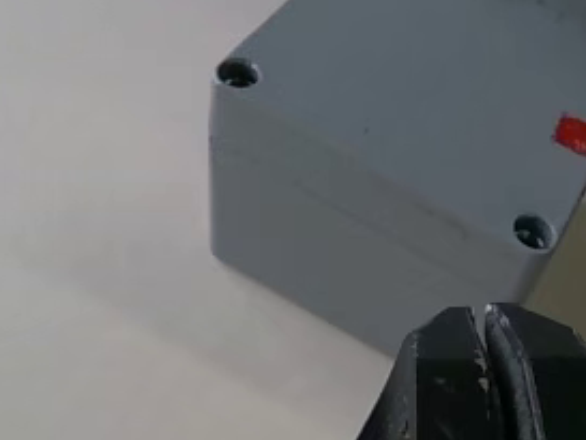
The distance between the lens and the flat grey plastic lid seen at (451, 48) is 176 millimeters.
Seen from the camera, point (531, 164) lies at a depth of 160 millimeters.
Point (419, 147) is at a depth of 159 millimeters.
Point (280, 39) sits 170 millimeters from the camera.
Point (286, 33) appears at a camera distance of 171 millimeters.
